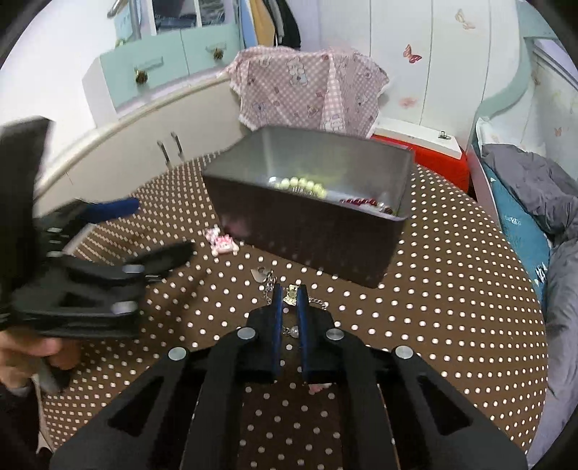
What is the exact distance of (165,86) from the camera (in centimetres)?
64.8

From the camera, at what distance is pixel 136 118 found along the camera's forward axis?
1.783 ft

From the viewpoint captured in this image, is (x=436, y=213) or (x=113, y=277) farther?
(x=436, y=213)

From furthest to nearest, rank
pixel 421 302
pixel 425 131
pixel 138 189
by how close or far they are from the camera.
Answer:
pixel 425 131
pixel 138 189
pixel 421 302

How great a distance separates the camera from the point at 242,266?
0.177 meters

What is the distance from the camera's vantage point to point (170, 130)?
0.680 meters

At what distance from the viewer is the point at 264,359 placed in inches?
2.46

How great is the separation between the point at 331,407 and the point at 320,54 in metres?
0.962

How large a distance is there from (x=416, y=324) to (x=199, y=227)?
0.208 m

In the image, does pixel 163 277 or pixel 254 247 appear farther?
pixel 254 247

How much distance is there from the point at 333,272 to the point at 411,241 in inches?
3.17

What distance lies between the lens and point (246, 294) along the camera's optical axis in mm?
159

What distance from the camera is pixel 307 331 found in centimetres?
7.6

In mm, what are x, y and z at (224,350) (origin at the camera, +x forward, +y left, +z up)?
(62, 20, -36)

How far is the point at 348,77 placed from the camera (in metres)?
0.777

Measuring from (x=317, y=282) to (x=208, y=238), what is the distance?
3.98 inches

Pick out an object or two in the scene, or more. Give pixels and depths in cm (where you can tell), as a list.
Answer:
- dark metal box (307, 231): 14.0 cm
- brown polka-dot tablecloth (434, 306): 13.4 cm
- chain (268, 285)

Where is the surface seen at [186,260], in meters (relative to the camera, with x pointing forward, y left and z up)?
(0.136, 0.067, -0.016)
